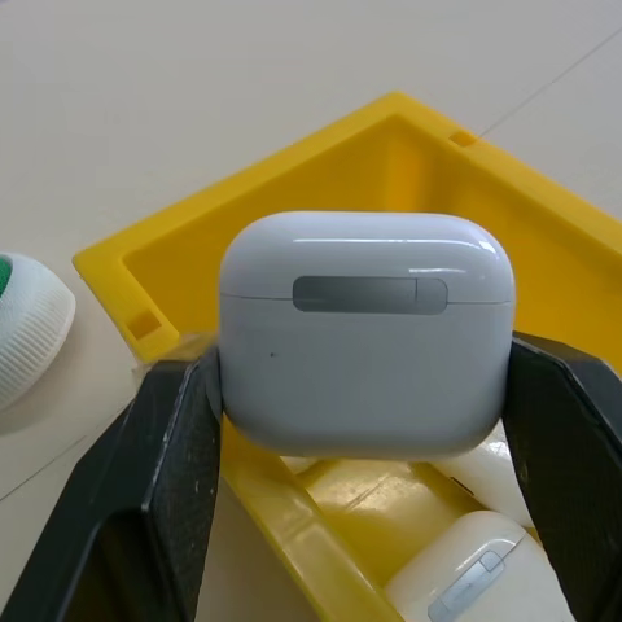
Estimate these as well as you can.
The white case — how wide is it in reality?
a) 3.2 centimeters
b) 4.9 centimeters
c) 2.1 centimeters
b
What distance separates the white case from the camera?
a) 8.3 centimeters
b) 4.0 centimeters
a
